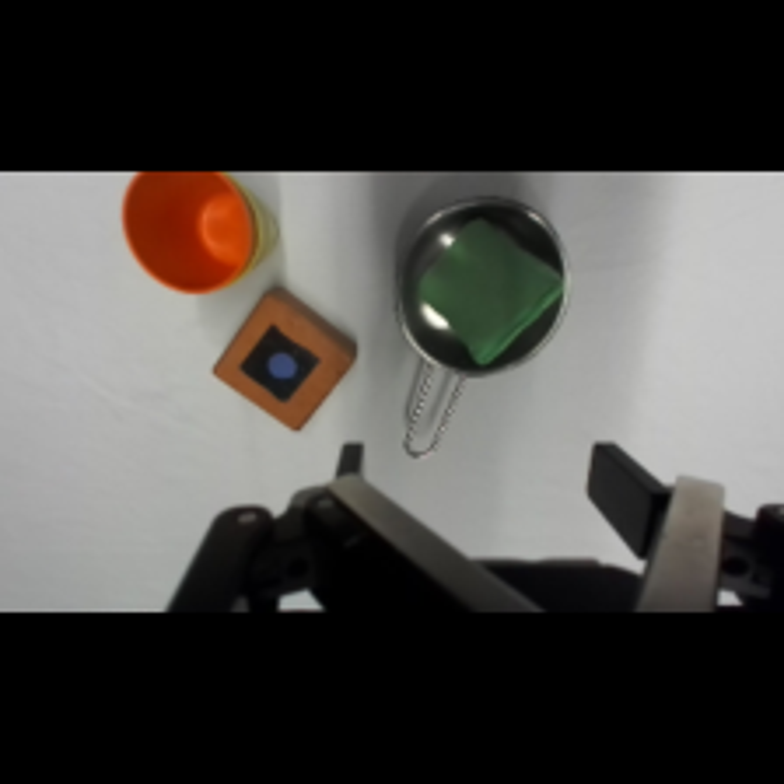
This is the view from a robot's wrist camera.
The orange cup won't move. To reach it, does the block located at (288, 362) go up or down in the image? up
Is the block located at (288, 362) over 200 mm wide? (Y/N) N
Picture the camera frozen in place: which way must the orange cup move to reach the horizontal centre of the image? right
